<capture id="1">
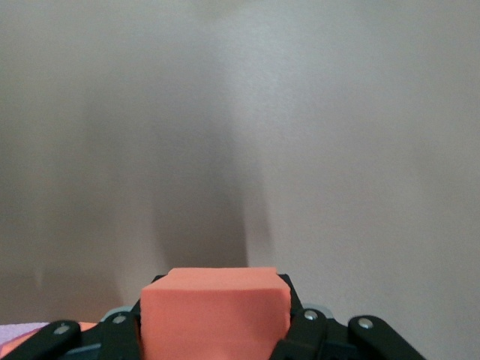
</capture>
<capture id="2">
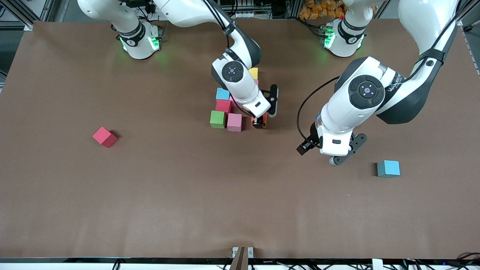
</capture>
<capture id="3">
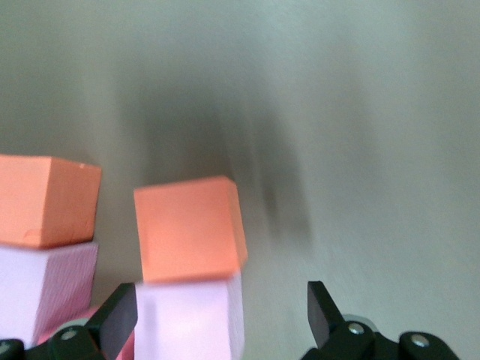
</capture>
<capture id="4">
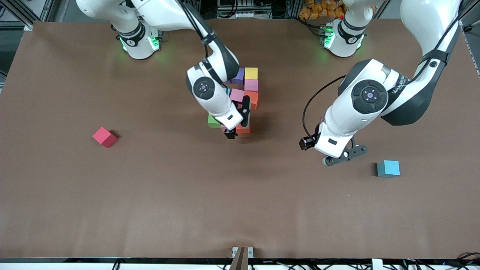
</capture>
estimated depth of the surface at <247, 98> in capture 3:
25.0cm
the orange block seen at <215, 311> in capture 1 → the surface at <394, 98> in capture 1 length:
26.0cm
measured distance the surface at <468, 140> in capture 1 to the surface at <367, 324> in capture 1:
24.6cm
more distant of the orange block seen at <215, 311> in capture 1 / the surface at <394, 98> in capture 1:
The surface at <394, 98> in capture 1
